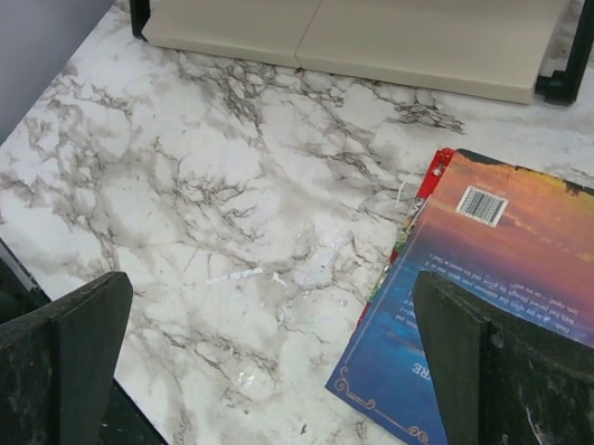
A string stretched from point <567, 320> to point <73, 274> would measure 484 mm.
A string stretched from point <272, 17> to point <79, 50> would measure 326 mm.
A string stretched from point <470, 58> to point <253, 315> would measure 297 mm.
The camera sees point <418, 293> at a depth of 143 mm.
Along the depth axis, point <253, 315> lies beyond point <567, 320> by 134 mm.
